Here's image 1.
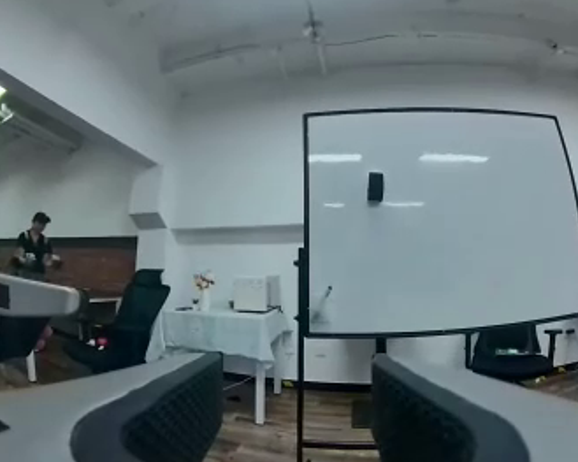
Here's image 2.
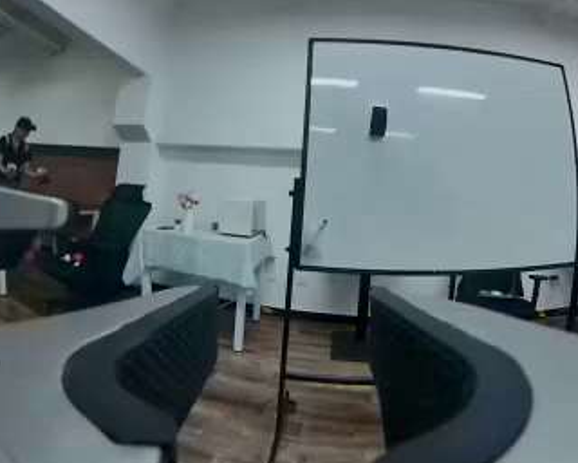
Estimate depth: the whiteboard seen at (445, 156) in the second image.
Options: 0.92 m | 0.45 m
0.92 m
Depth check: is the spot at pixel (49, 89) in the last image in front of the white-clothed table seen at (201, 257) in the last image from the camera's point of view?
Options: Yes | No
No
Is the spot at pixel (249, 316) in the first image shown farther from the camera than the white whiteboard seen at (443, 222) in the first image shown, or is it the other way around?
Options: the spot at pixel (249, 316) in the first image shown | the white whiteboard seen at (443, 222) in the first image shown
the spot at pixel (249, 316) in the first image shown
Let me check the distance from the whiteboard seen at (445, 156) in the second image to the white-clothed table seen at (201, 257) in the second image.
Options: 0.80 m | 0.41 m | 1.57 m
1.57 m
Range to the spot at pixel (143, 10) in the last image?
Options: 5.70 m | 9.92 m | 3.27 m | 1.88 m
1.88 m
